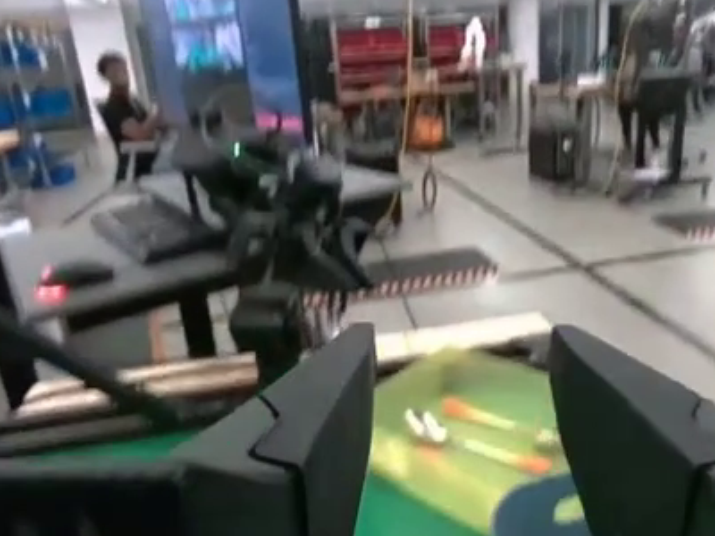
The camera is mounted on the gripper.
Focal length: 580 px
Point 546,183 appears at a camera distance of 16 feet.
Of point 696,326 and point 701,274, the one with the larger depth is point 701,274.
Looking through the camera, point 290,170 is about 2 feet away.
